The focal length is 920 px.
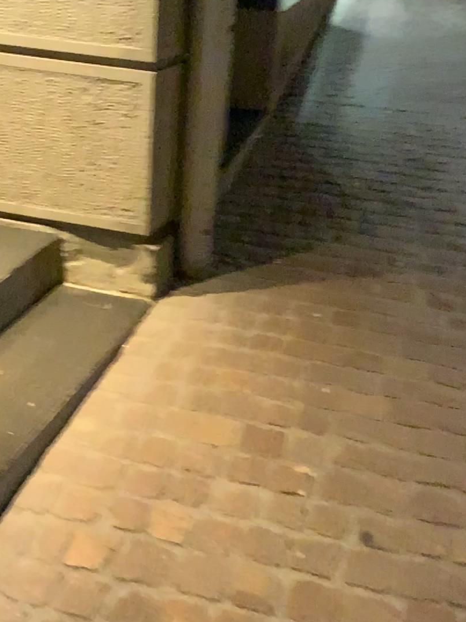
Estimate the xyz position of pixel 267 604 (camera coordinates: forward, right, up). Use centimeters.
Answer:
(170, 6, -54)

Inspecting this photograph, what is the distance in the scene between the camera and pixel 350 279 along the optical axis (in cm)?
290

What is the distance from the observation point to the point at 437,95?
4829 millimetres

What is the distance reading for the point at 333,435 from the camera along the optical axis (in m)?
2.18

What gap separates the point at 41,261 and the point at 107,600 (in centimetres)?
122

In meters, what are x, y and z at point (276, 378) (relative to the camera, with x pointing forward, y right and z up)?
(2.37, 0.11, -0.17)

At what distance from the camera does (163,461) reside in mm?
2046

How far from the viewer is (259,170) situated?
368cm

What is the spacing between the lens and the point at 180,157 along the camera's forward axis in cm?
275

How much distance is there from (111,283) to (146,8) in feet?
2.53

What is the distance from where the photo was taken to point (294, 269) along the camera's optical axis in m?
2.92

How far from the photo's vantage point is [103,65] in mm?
2463

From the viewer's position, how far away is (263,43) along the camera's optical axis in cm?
445

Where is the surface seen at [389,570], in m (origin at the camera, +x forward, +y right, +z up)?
(1.81, 0.31, -0.51)

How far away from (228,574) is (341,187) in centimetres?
212
